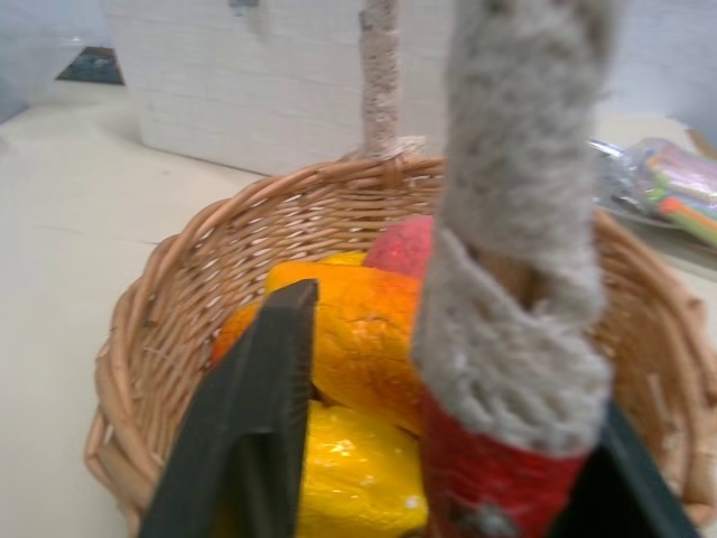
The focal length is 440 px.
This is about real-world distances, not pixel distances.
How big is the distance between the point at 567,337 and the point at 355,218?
18.7cm

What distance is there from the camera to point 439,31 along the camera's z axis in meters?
0.27

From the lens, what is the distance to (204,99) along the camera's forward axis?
14.84 inches

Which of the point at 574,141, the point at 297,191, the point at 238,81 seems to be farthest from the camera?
the point at 238,81

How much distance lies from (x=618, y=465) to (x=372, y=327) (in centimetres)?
9.4

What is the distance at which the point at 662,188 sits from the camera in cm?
33.3

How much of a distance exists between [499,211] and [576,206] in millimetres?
11

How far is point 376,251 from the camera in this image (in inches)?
7.66

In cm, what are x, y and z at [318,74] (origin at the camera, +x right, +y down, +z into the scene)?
(-2.5, -14.2, 32.3)

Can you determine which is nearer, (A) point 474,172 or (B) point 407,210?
(A) point 474,172

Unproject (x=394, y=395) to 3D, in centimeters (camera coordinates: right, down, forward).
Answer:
(1.4, 4.3, 14.9)

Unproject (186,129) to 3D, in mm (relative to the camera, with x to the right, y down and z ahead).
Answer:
(-154, -128, 408)

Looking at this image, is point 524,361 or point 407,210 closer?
point 524,361

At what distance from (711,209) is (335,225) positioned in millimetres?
277

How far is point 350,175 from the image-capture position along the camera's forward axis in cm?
23.4

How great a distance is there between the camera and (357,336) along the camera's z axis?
5.87 inches

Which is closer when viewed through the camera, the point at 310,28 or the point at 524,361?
the point at 524,361

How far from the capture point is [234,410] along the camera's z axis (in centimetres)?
6.1

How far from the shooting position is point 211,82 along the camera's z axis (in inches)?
14.33

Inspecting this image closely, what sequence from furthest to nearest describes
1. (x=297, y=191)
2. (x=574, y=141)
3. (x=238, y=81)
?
(x=238, y=81)
(x=297, y=191)
(x=574, y=141)

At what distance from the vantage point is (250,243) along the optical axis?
8.58 inches

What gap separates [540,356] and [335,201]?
187mm
